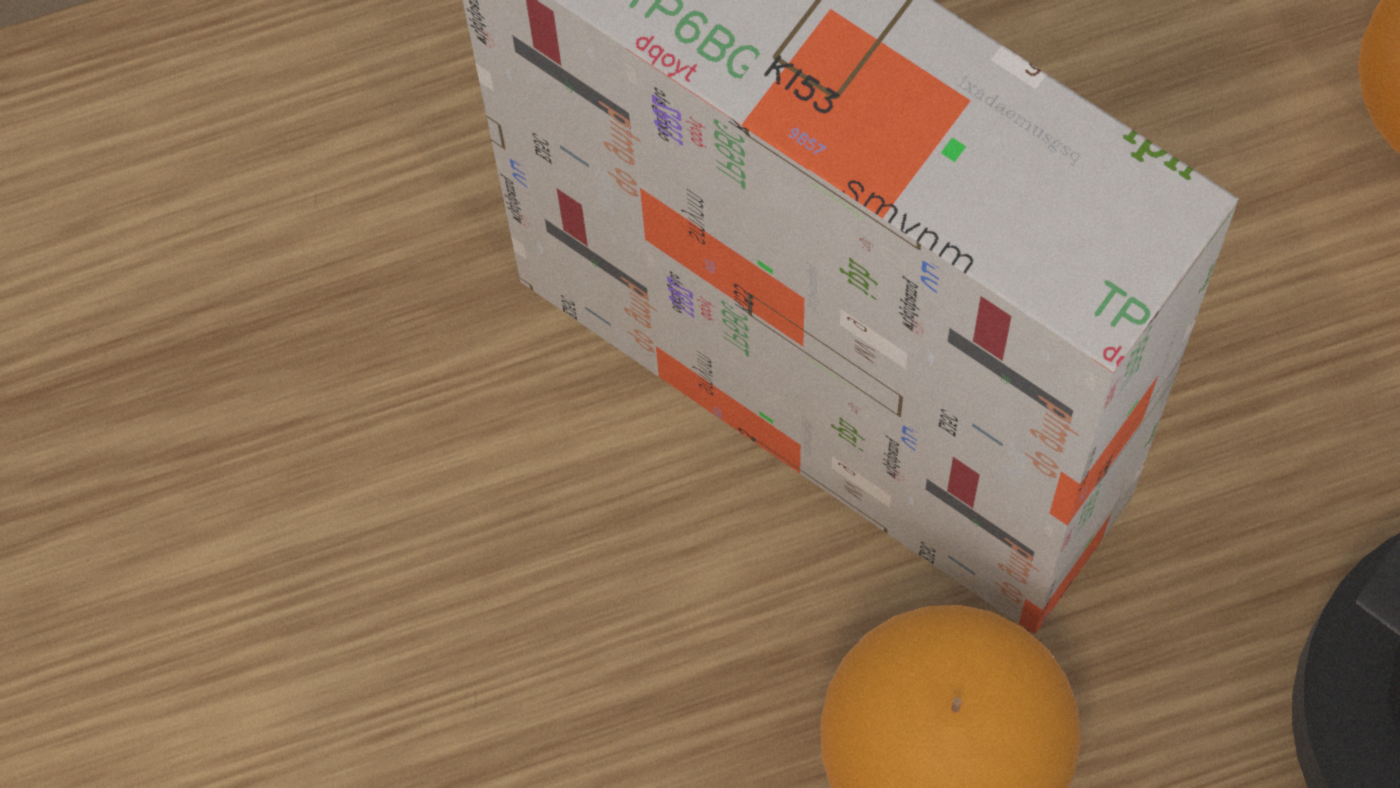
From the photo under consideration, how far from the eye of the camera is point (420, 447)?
1169mm

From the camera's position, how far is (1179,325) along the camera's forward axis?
95.5 cm

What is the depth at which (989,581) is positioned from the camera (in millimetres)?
1125

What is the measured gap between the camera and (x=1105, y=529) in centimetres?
114.1

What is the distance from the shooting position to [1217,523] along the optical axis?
1156 millimetres

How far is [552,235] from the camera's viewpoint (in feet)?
3.638

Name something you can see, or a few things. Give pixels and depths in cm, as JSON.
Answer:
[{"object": "box", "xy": [863, 255], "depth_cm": 92.9}]

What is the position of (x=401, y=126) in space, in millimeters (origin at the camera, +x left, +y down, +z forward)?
(101, -90, 1203)

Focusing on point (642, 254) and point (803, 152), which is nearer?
point (803, 152)

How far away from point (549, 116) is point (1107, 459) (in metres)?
0.185

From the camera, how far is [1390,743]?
3.601 feet

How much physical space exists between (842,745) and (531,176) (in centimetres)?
19.6

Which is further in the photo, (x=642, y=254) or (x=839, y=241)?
(x=642, y=254)

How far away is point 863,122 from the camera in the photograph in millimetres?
901

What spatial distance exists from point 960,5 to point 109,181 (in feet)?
0.966

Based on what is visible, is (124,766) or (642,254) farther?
(124,766)

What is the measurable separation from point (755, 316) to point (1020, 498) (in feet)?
0.308

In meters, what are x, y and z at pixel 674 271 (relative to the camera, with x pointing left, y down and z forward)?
(0.008, -0.036, 1.055)
